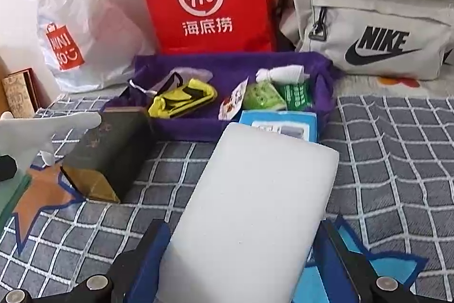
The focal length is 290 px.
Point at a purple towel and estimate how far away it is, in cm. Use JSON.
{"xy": [200, 125], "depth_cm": 38.0}
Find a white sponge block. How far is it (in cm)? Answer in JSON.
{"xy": [232, 266], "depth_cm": 9.8}
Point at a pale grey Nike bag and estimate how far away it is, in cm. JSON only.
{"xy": [369, 28], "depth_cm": 43.0}
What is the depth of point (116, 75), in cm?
53.3
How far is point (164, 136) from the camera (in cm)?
40.6
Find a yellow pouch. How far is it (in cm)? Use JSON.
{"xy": [195, 93], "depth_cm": 45.1}
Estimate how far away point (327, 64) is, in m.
0.444
